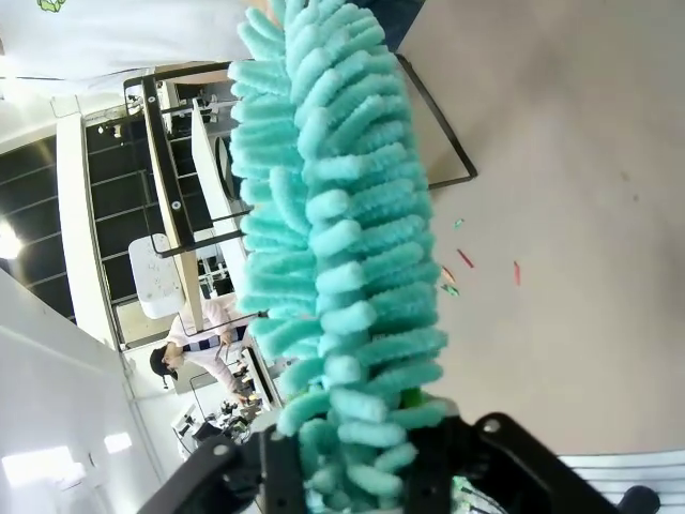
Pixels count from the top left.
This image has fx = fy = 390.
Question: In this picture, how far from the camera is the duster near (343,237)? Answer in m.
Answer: 0.101 m

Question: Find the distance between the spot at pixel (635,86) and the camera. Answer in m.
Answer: 0.230 m

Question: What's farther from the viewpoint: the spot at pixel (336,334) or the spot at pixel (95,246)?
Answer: the spot at pixel (95,246)

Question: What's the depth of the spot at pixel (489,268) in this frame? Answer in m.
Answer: 0.462 m

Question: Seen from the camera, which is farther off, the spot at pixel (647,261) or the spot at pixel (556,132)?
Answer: the spot at pixel (556,132)

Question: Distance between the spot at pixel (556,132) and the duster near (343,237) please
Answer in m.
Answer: 0.329 m

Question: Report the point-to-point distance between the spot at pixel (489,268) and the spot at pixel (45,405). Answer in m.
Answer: 3.340 m

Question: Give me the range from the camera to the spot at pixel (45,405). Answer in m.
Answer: 2.272 m

